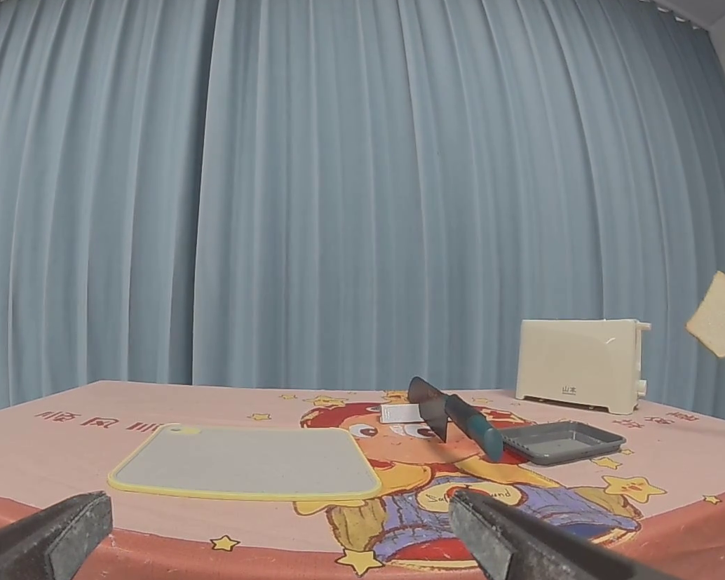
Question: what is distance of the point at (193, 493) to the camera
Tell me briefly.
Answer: The point at (193, 493) sits 0.25 meters from the camera.

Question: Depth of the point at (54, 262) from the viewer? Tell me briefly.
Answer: The depth of the point at (54, 262) is 1.11 meters.

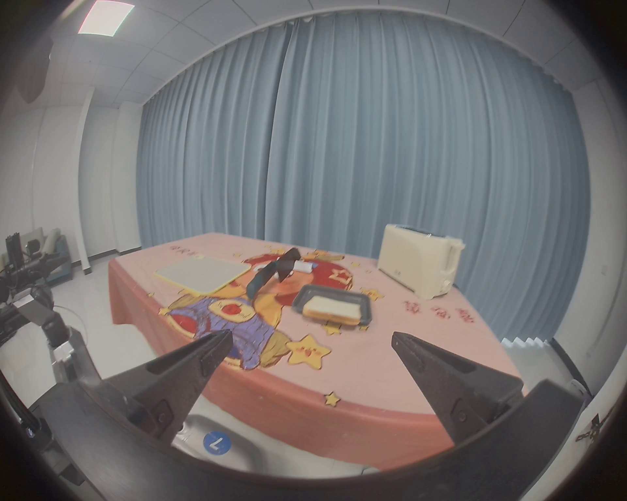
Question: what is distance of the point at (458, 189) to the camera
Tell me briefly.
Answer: The point at (458, 189) sits 0.86 meters from the camera.

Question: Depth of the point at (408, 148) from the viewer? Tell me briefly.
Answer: The depth of the point at (408, 148) is 0.91 meters.

